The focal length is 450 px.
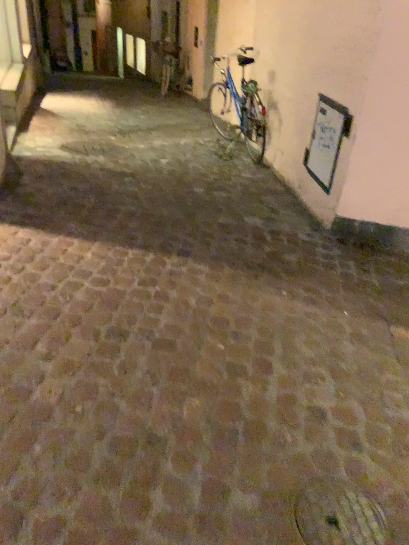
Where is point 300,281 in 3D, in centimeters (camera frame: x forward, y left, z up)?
(247, -53, -8)

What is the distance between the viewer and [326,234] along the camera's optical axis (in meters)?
3.01

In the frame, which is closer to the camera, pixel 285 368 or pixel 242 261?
pixel 285 368

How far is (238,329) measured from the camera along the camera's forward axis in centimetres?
205

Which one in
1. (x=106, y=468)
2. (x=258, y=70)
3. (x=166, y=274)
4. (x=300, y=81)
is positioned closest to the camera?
(x=106, y=468)

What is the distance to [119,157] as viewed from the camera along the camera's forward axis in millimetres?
4379

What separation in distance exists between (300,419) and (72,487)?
81cm

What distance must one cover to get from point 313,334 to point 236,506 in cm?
94

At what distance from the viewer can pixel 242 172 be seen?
423 cm

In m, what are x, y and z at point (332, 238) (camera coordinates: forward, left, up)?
(2.96, -0.84, 0.18)

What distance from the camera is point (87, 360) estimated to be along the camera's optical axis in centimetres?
177

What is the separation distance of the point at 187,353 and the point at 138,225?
1232 millimetres

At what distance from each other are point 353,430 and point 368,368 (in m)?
0.37

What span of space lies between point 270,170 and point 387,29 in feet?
6.23

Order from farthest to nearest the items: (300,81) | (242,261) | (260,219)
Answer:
(300,81) → (260,219) → (242,261)

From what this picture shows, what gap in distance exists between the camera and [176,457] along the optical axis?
1.45 meters

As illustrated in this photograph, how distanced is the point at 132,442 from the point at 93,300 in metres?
0.82

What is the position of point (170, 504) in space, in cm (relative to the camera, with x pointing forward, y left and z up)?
(131, 10, -69)

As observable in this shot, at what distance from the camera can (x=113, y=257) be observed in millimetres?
2488

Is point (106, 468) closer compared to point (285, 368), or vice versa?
point (106, 468)

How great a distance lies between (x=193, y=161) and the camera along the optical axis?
4.48m

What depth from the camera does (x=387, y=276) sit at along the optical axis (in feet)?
8.53
